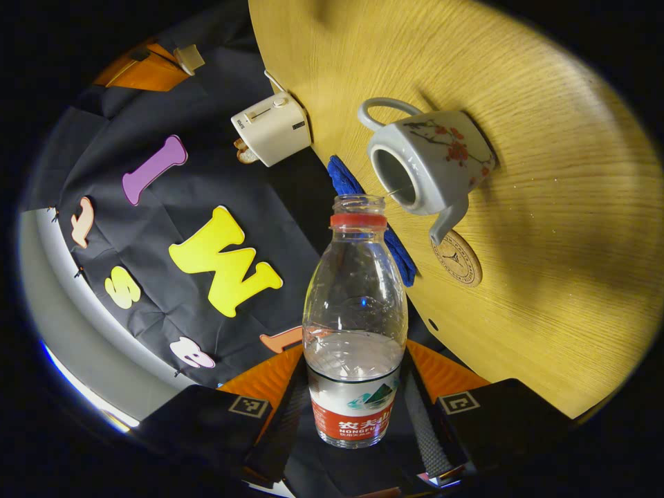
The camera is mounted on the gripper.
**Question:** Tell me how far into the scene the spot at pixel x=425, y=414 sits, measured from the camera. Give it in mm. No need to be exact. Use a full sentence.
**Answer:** From the lens, the spot at pixel x=425, y=414 is about 59 millimeters away.

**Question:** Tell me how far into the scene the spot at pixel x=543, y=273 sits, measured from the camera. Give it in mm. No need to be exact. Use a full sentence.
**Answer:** From the lens, the spot at pixel x=543, y=273 is about 115 millimeters away.

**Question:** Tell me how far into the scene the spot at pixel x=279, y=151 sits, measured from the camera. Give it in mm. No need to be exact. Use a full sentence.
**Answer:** From the lens, the spot at pixel x=279, y=151 is about 479 millimeters away.

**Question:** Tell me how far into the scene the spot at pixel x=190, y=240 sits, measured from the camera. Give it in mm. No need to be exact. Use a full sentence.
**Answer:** From the lens, the spot at pixel x=190, y=240 is about 622 millimeters away.

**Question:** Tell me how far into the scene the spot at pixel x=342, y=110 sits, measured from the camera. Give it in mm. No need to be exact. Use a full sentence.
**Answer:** From the lens, the spot at pixel x=342, y=110 is about 284 millimeters away.

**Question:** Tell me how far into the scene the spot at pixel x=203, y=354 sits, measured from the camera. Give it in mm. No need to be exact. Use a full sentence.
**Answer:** From the lens, the spot at pixel x=203, y=354 is about 764 millimeters away.

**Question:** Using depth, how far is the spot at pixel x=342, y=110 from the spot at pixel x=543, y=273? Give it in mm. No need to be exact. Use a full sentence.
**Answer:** As the crow flies, the spot at pixel x=342, y=110 to the spot at pixel x=543, y=273 is 355 millimeters.

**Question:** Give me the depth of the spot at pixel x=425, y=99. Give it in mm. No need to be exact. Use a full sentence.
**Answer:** The camera depth at the spot at pixel x=425, y=99 is 129 millimeters.

